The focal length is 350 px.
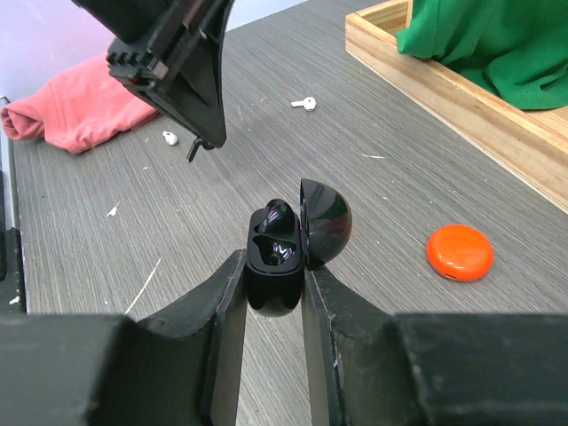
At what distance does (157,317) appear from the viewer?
8.0 centimetres

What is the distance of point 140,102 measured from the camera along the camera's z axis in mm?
479

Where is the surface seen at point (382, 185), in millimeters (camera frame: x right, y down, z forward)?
(105, -31, 352)

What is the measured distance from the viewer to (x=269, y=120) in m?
0.447

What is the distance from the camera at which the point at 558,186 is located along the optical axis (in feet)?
0.988

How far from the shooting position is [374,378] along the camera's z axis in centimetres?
4.4

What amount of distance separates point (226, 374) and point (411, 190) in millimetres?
300

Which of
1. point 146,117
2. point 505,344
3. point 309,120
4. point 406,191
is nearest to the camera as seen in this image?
point 505,344

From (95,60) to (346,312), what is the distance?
58.6 cm

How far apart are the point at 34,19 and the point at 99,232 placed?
0.422m

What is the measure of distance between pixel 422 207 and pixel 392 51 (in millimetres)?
221

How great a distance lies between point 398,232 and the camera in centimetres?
31.6

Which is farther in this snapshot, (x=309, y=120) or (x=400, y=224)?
(x=309, y=120)

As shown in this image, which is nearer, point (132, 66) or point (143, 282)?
point (132, 66)

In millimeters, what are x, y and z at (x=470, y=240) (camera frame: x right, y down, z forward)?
(153, 19, 277)

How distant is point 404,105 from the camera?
430 mm

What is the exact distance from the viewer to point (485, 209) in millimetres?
318

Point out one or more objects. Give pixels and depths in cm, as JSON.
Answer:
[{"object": "white earbud", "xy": [304, 103], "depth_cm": 45.1}, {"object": "charging case", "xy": [288, 249], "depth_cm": 12.3}, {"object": "pink cloth", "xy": [70, 111], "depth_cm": 47.2}]
